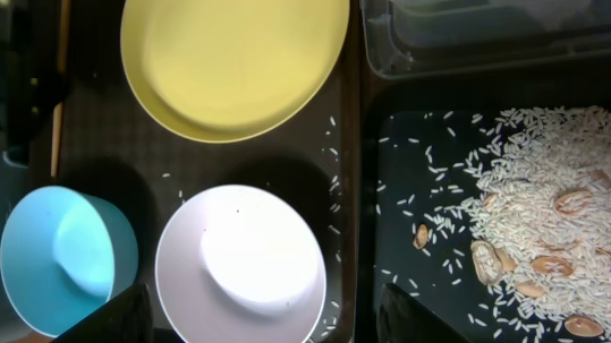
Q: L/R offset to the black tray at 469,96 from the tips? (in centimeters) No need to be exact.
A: right 13 cm
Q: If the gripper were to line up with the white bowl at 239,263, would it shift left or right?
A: left
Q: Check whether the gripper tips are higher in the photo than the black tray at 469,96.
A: no
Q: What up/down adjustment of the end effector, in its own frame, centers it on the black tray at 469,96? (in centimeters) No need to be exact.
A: up 2 cm
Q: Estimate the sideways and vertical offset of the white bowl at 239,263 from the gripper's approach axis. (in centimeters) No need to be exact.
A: left 2 cm, down 10 cm
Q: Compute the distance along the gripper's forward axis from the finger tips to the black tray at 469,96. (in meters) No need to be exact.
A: ~0.17 m
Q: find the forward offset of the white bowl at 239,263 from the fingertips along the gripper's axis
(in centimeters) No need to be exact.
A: ~16 cm
